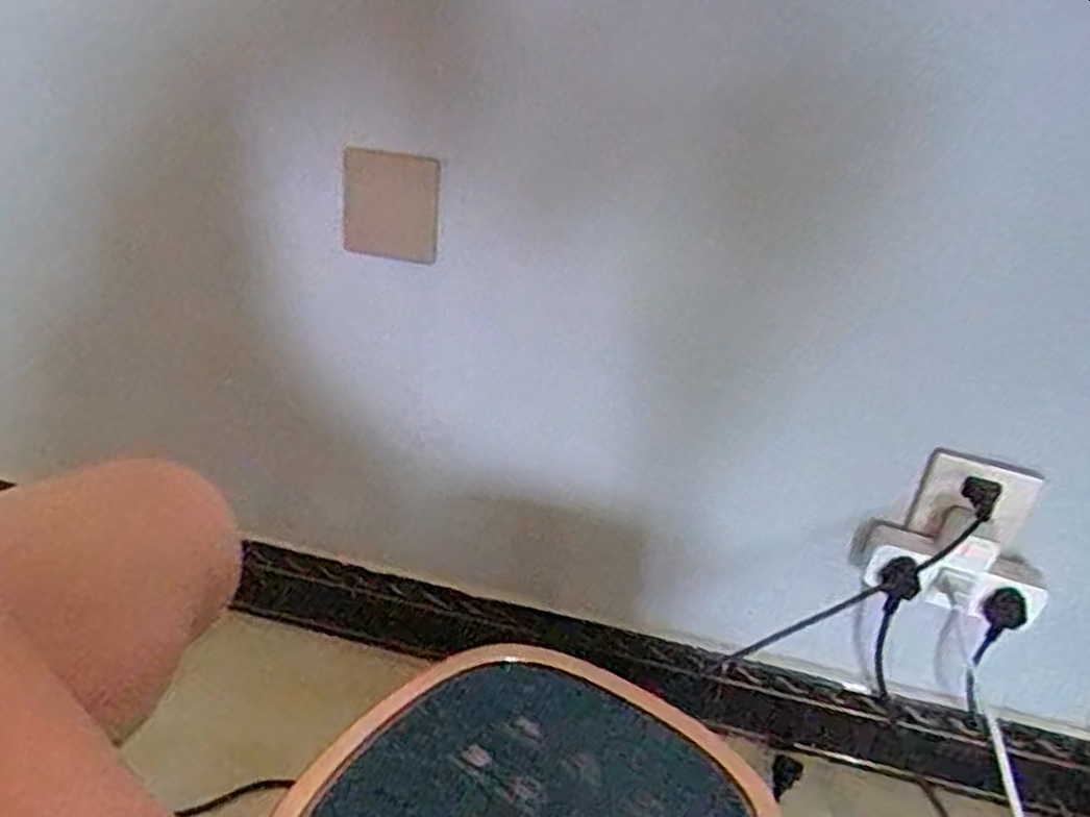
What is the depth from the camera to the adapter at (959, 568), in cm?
66.4
